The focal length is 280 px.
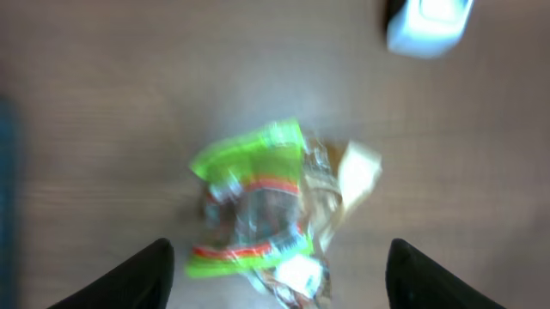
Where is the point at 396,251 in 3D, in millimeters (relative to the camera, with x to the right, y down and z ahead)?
(37, 29, 85)

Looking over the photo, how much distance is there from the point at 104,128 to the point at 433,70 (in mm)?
497

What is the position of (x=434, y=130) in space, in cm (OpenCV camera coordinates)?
(25.3, -4.1, 44.5)

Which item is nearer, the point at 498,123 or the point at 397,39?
the point at 397,39

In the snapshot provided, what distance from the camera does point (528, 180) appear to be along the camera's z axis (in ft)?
1.550

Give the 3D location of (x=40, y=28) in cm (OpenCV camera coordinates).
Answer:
(-30.2, -16.3, 35.4)

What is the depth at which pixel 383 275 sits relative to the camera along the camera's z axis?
0.282 feet

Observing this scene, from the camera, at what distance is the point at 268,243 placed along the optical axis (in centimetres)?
32.4

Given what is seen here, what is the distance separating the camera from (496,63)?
0.468 m

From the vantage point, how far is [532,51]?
481 mm

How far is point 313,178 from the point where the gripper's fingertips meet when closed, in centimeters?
29.4

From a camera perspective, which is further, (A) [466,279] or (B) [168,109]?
(A) [466,279]

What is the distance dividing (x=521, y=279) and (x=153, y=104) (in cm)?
64.6

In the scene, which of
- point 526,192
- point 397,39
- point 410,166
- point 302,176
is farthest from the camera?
point 526,192

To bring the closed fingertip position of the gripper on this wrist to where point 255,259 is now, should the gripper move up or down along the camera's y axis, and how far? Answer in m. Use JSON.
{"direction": "down", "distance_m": 0.084}

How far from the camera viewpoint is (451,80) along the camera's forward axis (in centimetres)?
45.3

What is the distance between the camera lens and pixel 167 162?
0.375m

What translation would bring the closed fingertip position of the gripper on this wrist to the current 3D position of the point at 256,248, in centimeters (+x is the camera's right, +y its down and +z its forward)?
(-2.2, 7.3, 22.3)

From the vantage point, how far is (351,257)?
0.416 m

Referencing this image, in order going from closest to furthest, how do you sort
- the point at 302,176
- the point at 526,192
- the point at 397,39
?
the point at 302,176 → the point at 397,39 → the point at 526,192

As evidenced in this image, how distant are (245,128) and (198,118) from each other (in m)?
0.065

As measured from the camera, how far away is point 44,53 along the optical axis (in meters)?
0.354

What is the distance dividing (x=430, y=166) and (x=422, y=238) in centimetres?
11.3

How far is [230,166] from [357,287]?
0.267m

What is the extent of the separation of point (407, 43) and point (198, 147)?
33.2 centimetres

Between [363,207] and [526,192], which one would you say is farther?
[526,192]

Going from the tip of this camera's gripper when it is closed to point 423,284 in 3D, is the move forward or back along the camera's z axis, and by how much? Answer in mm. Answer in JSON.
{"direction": "back", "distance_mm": 29}
